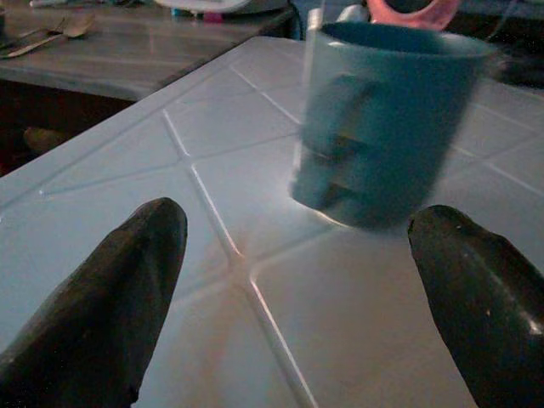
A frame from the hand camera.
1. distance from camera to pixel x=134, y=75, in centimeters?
37.0cm
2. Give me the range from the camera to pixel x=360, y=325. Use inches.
5.2in
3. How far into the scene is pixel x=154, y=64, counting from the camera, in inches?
15.9in
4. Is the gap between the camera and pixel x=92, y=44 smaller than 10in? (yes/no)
no
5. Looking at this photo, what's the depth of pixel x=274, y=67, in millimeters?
431mm
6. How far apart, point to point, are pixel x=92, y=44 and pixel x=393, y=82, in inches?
18.8in
